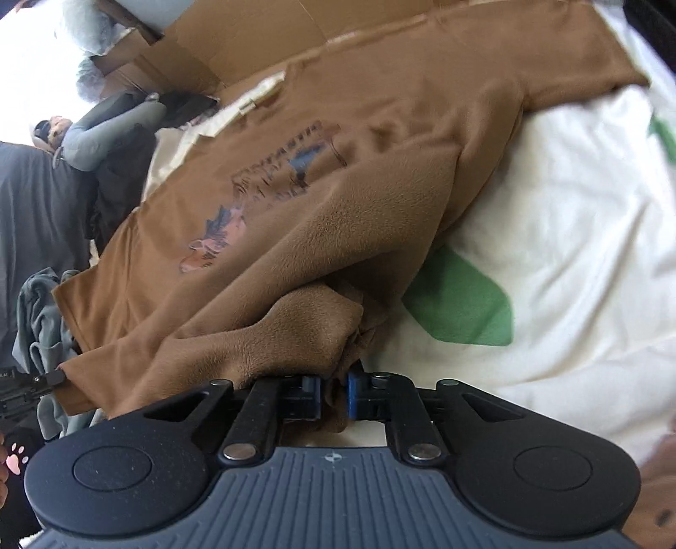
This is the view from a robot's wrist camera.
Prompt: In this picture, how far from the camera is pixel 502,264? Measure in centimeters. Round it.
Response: 16

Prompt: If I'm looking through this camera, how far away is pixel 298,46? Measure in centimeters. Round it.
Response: 46

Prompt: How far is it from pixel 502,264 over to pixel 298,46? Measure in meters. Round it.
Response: 0.54

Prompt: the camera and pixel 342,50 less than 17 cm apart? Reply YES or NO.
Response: NO.

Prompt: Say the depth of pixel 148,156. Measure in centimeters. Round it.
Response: 46

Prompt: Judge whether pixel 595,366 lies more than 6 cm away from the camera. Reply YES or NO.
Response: YES.

